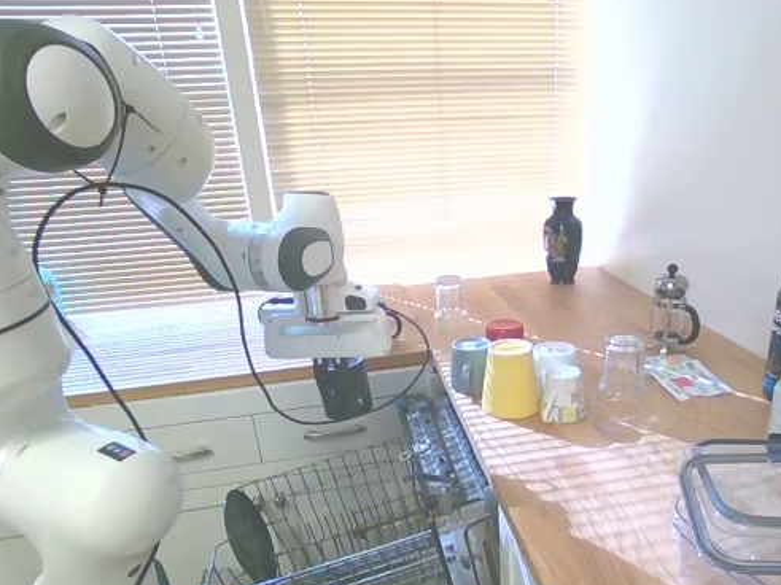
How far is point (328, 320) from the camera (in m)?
0.942
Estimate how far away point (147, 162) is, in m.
0.600
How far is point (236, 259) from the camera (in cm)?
82.2
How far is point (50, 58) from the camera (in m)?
0.433
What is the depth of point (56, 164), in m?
0.463
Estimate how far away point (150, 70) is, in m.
0.575
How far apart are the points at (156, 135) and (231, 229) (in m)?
0.251
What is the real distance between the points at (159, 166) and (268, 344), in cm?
39.9
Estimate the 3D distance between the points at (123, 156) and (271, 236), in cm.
23.2
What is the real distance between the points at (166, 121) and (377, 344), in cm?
44.7
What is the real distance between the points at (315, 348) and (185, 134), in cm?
41.2
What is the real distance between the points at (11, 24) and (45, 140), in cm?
7.5
